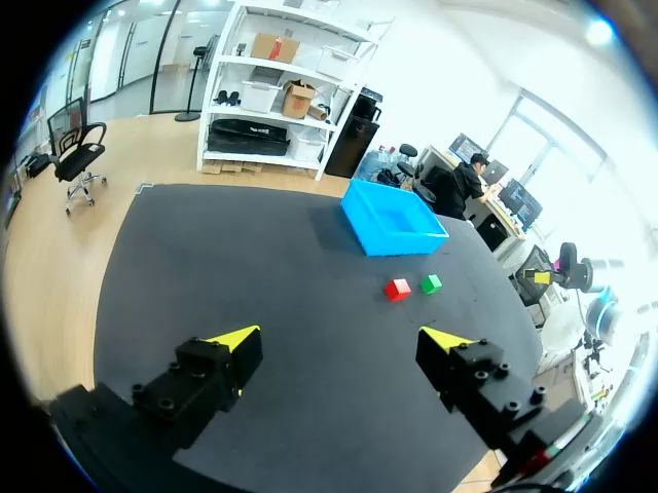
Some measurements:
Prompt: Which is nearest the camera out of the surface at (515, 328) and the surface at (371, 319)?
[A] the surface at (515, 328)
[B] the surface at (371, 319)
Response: B

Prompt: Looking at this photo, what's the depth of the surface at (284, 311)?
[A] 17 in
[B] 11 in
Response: B

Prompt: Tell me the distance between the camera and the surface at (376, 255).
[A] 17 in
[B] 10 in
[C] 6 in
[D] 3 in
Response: A

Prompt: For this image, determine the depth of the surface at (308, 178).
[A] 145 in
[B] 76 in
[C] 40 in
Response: B

